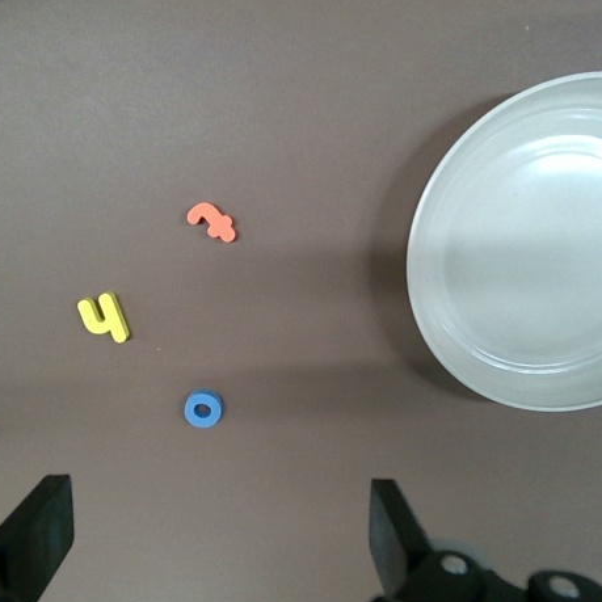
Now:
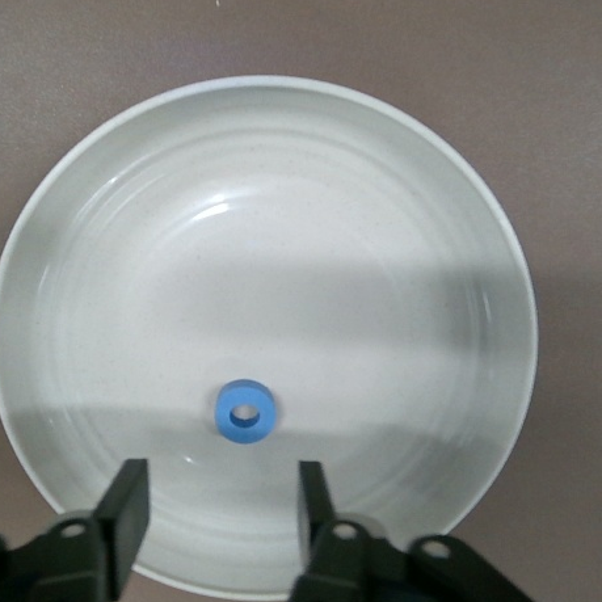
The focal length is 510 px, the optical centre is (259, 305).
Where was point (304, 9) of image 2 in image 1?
[588, 22]
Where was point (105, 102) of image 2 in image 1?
[457, 99]
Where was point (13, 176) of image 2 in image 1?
[397, 154]
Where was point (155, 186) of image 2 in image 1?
[497, 149]
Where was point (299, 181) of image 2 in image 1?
[588, 134]
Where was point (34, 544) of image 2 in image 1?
on the gripper
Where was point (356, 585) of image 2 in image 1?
on the gripper
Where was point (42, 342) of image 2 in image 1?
[429, 257]
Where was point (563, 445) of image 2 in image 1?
out of view
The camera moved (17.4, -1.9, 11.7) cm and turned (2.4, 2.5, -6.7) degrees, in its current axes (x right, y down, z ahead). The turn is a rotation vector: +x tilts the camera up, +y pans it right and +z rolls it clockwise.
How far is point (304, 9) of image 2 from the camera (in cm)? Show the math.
Match in image 1: (588, 22)
Lens distortion: small
With the camera's turn undone = (588, 22) rotated by (-2.4, -2.5, 6.7) degrees = (579, 93)
Disparity in x = 579 - 304 = 275 px
Pixels from centre = 579 - 259 = 320 px
Depth = (focal length * move right - pixels from centre * move ahead) / disparity = (510 * 17.4 - 320 * 11.7) / 275 = (8874 - 3744) / 275 = 5130 / 275 = 18.7 cm
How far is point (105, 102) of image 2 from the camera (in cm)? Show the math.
Match in image 1: (457, 99)
Lens distortion: small
With the camera's turn undone = (457, 99) rotated by (-2.4, -2.5, 6.7) degrees = (450, 149)
Disparity in x = 450 - 105 = 345 px
Pixels from centre = 450 - 259 = 191 px
Depth = (focal length * move right - pixels from centre * move ahead) / disparity = (510 * 17.4 - 191 * 11.7) / 345 = (8874 - 2234.7) / 345 = 6639.3 / 345 = 19.2 cm
